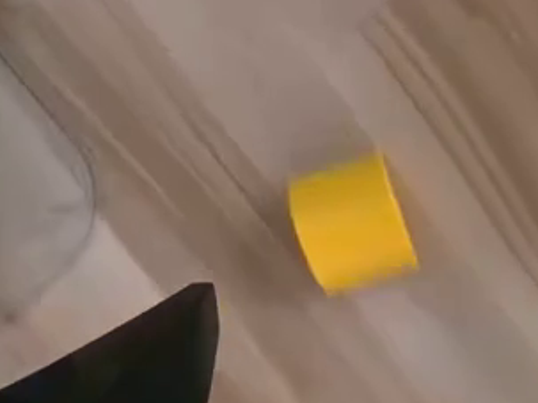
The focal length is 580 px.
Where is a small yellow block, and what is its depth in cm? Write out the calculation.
Pixel: (354, 224)
Endpoints: (330, 167), (369, 283)
Size in pixels = sqrt((369 - 330)^2 + (283 - 167)^2) = 122 px
Real size: about 3.6 cm
Depth = focal length * real size / size in pixels = 580 * 3.6 / 122 = 17.1 cm
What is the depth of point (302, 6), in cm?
17.9
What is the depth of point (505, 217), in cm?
17.9
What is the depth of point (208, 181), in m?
0.189
